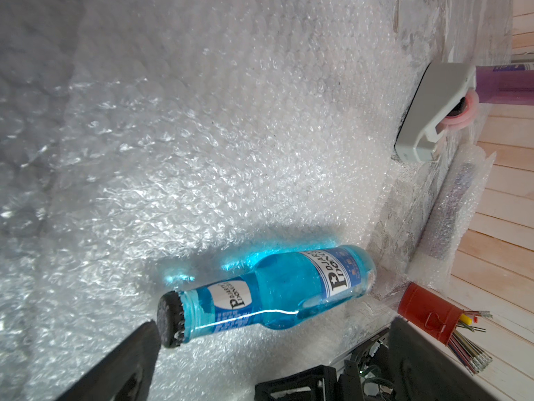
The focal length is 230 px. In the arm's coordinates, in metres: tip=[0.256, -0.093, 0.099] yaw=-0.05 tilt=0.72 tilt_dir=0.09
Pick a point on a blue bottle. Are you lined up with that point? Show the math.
Blue bottle: pixel (295, 285)
Where the gripper would land, going straight down: (189, 241)
Offset right in the image ~ 0.056 m
Offset up in the image ~ -0.038 m
Image right, in the arm's axes = (cos(yaw), sin(yaw)) = (cos(-0.05), sin(-0.05)) = (0.999, -0.050)
Image up, in the arm's axes = (-sin(yaw), cos(yaw)) = (0.050, 0.999)
Move = offset right * image right + offset up * image up = 0.056 * (0.999, -0.050) + (-0.038) * (0.050, 0.999) = (0.054, -0.041) m
New position = tip + move = (0.256, -0.093) + (0.054, -0.041) = (0.310, -0.134) m
Length of the move = sqrt(0.054**2 + (-0.041)**2) = 0.068 m
Lined up (within 0.02 m)? 0.068 >= 0.02, so no
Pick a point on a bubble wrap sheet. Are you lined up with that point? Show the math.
Bubble wrap sheet: pixel (172, 125)
Where the gripper would land, going straight down: (189, 241)
Offset right in the image ~ 0.000 m
Offset up in the image ~ 0.068 m
Image right, in the arm's axes = (cos(yaw), sin(yaw)) = (cos(-0.05), sin(-0.05)) = (0.999, -0.050)
Image up, in the arm's axes = (-sin(yaw), cos(yaw)) = (0.050, 0.999)
Move = offset right * image right + offset up * image up = 0.000 * (0.999, -0.050) + 0.068 * (0.050, 0.999) = (0.003, 0.068) m
New position = tip + move = (0.256, -0.093) + (0.003, 0.068) = (0.259, -0.025) m
Length of the move = sqrt(0.003**2 + 0.068**2) = 0.068 m
Lined up (within 0.02 m)? 0.068 >= 0.02, so no
